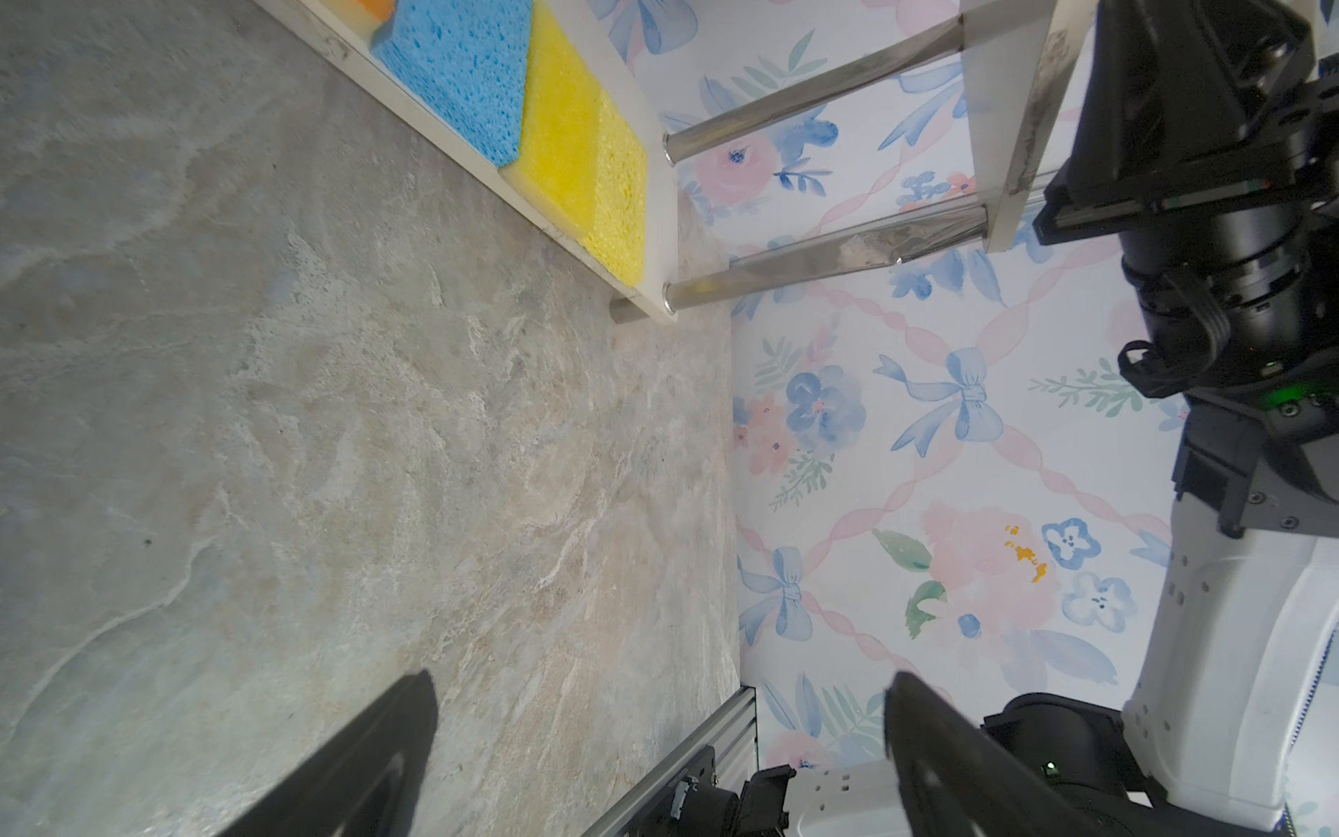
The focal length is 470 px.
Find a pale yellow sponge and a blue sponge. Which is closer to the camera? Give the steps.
Pale yellow sponge: pixel (616, 242), depth ≈ 36.0 cm
Blue sponge: pixel (453, 47), depth ≈ 23.6 cm
Depths: 23.6 < 36.0
Answer: blue sponge
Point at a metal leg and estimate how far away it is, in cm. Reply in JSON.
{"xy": [936, 42], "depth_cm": 38.6}
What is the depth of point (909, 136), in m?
0.656
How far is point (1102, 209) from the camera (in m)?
0.228
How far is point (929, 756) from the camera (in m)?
0.078
